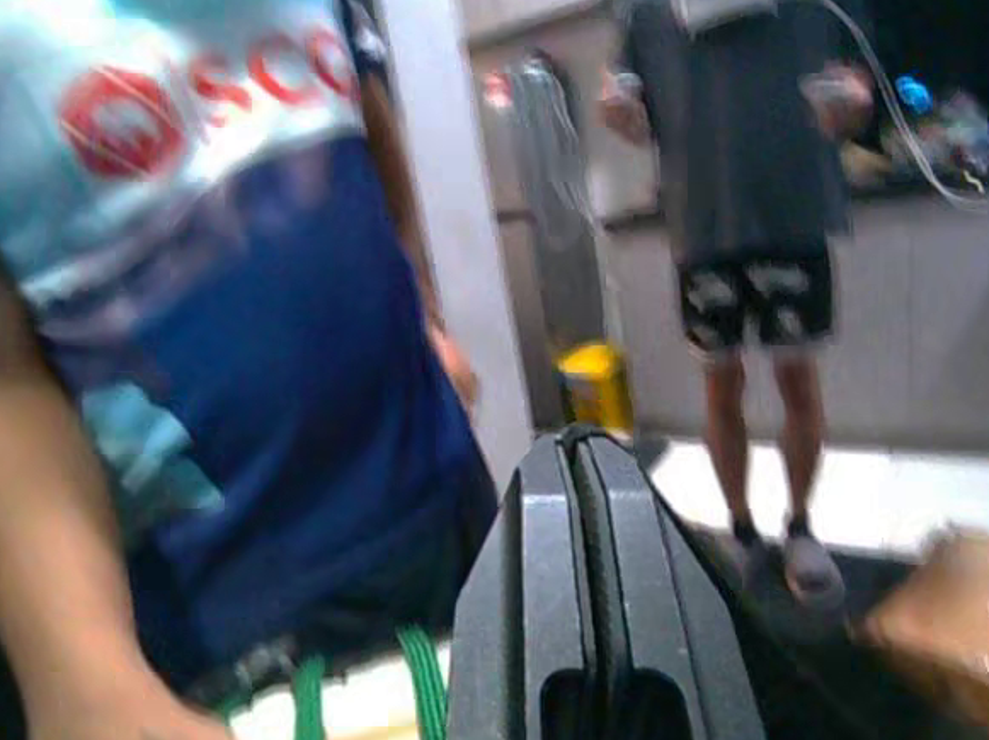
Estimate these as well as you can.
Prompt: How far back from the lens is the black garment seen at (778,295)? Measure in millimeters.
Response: Close to 1150mm.

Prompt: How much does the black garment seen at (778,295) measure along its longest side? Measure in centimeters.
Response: About 24.4cm, I think.

